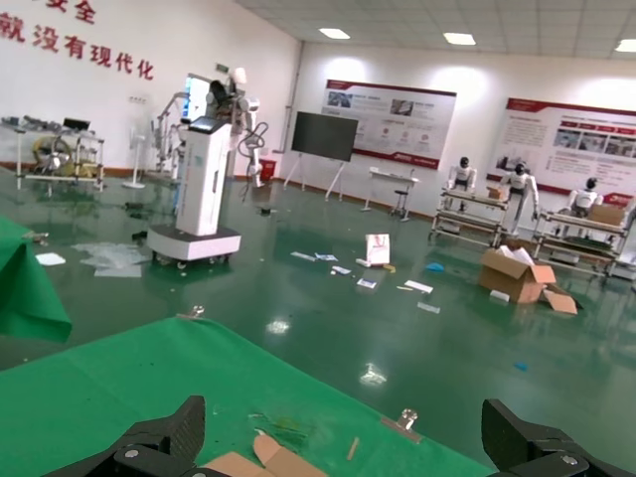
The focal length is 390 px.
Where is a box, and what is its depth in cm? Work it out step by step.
Pixel: (509, 275)
Endpoints: (510, 297), (521, 262)
Size in the image = √((521 − 510)² + (297 − 262)²) = 37 px
Physical size ≈ 37.6 cm
Distance = focal length × physical size ÷ size in the image = 390 × 37.6 ÷ 37 = 396.3 cm
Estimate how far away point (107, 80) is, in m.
5.928
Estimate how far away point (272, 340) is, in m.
2.336
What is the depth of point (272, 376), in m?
0.762
